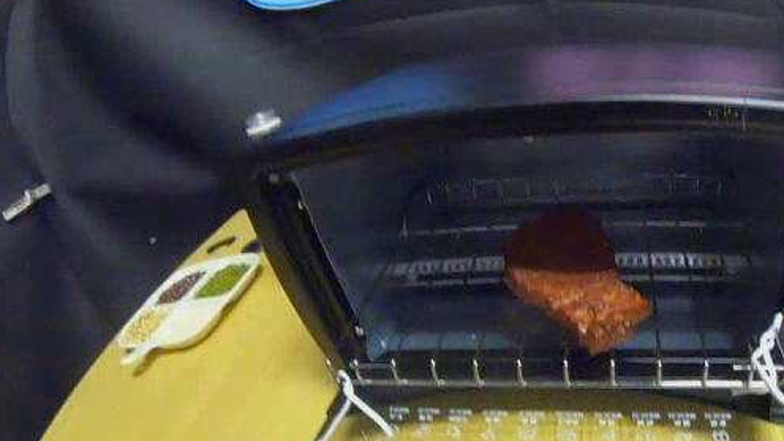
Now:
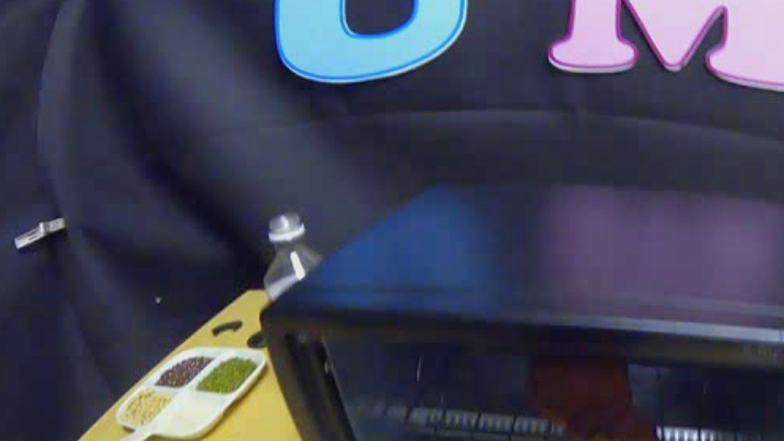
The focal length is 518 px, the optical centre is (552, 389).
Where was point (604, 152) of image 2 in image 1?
[578, 37]
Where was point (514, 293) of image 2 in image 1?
[480, 95]
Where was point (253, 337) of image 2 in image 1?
[247, 245]
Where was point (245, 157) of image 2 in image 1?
[221, 88]
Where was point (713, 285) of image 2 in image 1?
[680, 78]
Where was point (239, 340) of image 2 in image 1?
[233, 250]
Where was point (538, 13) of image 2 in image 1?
out of view
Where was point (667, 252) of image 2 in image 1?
[634, 66]
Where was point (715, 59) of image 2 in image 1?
out of view
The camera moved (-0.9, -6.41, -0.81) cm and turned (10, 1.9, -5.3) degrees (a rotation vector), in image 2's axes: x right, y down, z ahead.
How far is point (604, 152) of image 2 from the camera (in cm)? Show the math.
In image 1: (578, 37)
Lens distortion: too large to triangulate
Depth ~ 61.2 cm
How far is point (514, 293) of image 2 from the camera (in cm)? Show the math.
In image 1: (480, 95)
Lens distortion: too large to triangulate
Depth ~ 21.2 cm
